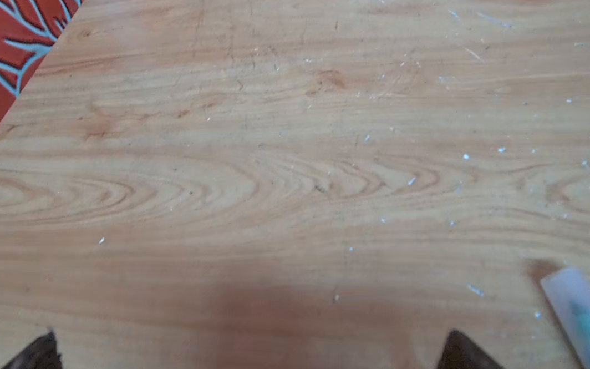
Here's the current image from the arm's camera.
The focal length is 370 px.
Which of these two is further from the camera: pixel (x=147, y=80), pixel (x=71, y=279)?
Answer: Comparing how far pixel (x=147, y=80) and pixel (x=71, y=279) are from the camera, the farther is pixel (x=147, y=80).
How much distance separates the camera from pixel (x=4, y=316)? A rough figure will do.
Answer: The camera is separated from pixel (x=4, y=316) by 0.20 m.
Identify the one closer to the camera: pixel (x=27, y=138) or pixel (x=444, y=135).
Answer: Comparing how far pixel (x=27, y=138) and pixel (x=444, y=135) are from the camera, the nearer is pixel (x=444, y=135).
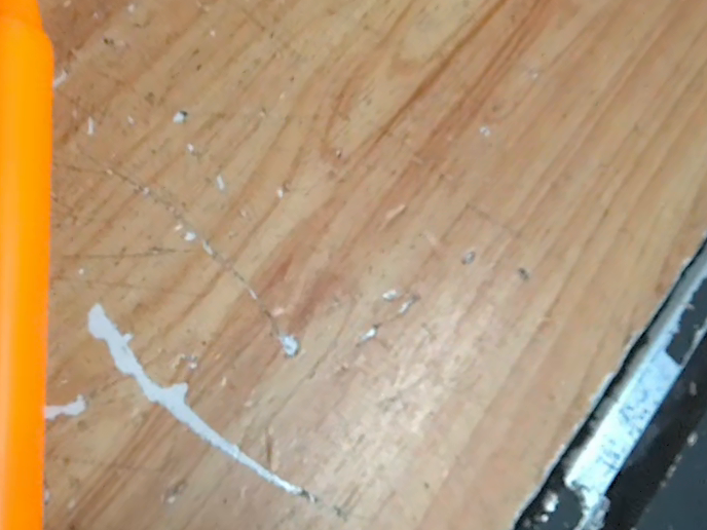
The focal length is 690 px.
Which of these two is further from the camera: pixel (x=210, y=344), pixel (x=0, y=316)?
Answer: Comparing how far pixel (x=210, y=344) and pixel (x=0, y=316) are from the camera, the farther is pixel (x=210, y=344).
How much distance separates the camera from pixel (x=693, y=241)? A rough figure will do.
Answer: The camera is separated from pixel (x=693, y=241) by 0.17 m.
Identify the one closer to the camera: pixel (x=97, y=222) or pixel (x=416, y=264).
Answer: Comparing how far pixel (x=97, y=222) and pixel (x=416, y=264) are from the camera, the nearer is pixel (x=97, y=222).
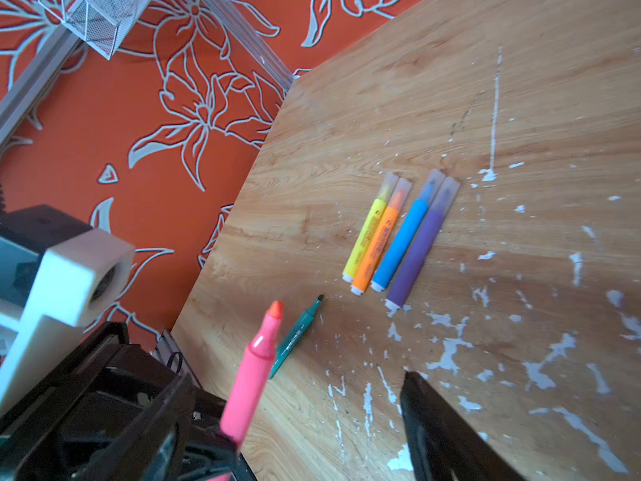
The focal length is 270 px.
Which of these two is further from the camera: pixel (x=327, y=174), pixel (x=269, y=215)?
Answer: Comparing how far pixel (x=327, y=174) and pixel (x=269, y=215) are from the camera, the farther is pixel (x=269, y=215).
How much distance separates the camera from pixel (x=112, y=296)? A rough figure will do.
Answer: The camera is separated from pixel (x=112, y=296) by 0.12 m.
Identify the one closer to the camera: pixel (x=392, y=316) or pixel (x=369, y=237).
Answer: Comparing how far pixel (x=392, y=316) and pixel (x=369, y=237) are from the camera, the nearer is pixel (x=392, y=316).
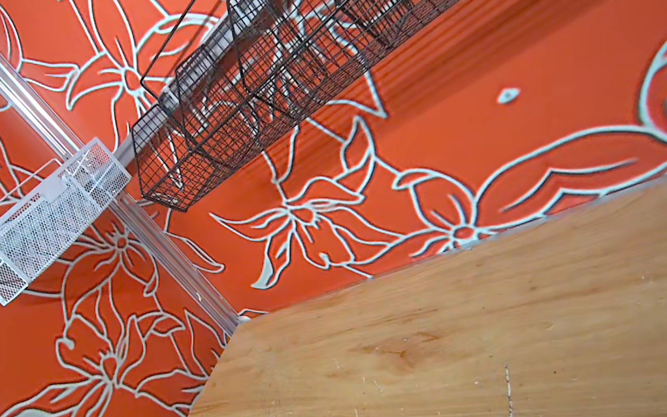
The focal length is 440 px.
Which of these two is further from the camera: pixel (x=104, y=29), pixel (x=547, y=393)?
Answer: Comparing how far pixel (x=104, y=29) and pixel (x=547, y=393) are from the camera, the farther is pixel (x=104, y=29).
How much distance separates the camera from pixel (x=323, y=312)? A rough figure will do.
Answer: The camera is separated from pixel (x=323, y=312) by 0.71 m.
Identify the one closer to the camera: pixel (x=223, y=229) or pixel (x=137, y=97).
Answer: Comparing how far pixel (x=223, y=229) and pixel (x=137, y=97) are from the camera, the nearer is pixel (x=137, y=97).
